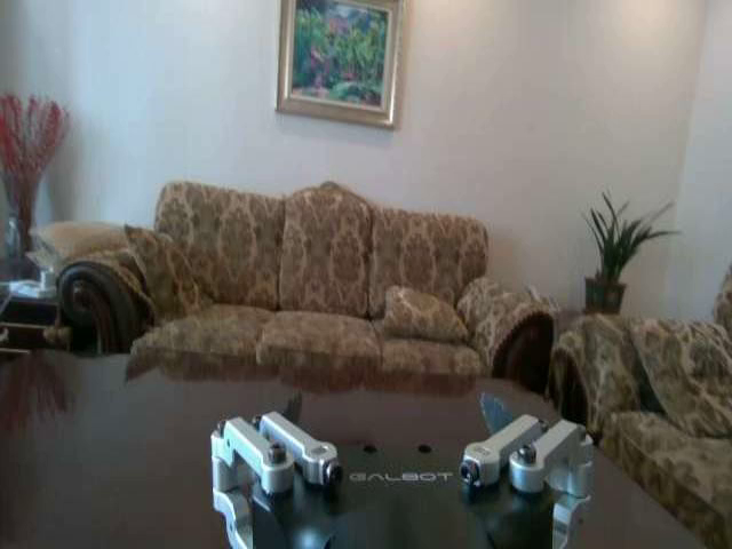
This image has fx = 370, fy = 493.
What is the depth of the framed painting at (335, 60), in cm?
246.1
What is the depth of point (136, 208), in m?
2.44
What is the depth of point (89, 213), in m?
2.41
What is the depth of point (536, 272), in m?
2.74
